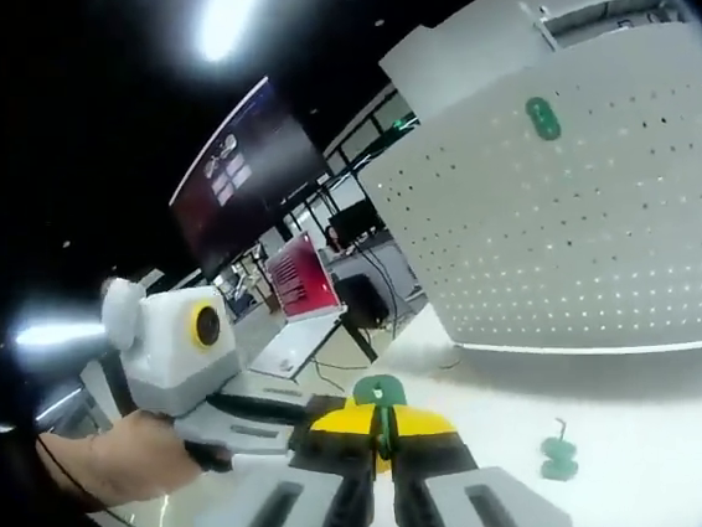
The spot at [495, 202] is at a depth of 10.5 inches.
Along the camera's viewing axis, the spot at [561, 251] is 9.0 inches out.
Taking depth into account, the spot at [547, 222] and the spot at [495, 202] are 2.6 inches apart.
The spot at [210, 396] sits 4.9 inches from the camera.
